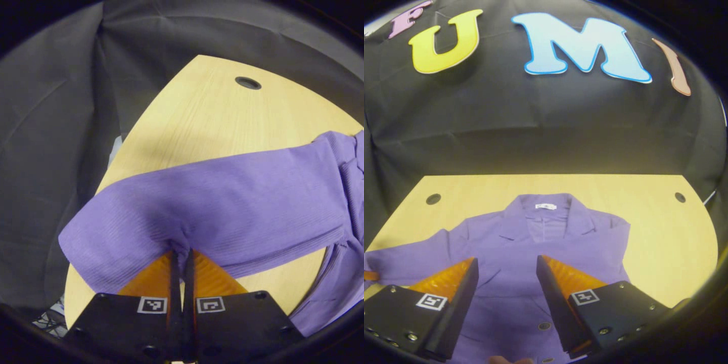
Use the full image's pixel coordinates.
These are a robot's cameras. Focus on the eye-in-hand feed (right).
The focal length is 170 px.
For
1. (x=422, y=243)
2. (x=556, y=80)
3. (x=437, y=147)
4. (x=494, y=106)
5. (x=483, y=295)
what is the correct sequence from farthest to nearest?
(x=437, y=147) → (x=494, y=106) → (x=556, y=80) → (x=422, y=243) → (x=483, y=295)

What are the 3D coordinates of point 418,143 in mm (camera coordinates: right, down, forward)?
(-498, -185, 487)

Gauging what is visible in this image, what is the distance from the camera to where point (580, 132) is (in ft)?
1.528

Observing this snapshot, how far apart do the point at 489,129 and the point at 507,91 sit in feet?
0.495

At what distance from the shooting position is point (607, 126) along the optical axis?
17.60 inches

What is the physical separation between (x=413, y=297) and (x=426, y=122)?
61.7 centimetres

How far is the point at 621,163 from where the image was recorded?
0.537 m

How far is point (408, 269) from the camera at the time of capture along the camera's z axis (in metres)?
0.205

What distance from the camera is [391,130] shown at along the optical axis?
0.433 metres

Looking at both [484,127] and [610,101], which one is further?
[484,127]

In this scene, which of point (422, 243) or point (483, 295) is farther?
point (422, 243)

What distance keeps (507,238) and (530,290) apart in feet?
0.466

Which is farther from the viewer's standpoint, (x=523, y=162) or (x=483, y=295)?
(x=523, y=162)

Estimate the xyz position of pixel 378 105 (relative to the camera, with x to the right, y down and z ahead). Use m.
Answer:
(-0.704, -0.420, 0.342)

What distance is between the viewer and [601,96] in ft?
1.264

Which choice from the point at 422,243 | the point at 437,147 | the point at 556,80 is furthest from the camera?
the point at 437,147

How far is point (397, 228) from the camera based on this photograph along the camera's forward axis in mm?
304

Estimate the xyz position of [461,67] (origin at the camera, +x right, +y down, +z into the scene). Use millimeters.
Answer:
(-217, -401, 325)

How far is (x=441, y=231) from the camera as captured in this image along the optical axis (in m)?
0.305

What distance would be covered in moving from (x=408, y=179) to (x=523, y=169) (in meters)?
0.614

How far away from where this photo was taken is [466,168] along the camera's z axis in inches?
22.20

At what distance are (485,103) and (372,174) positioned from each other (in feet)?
2.604

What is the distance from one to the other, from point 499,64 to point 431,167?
1.779ft
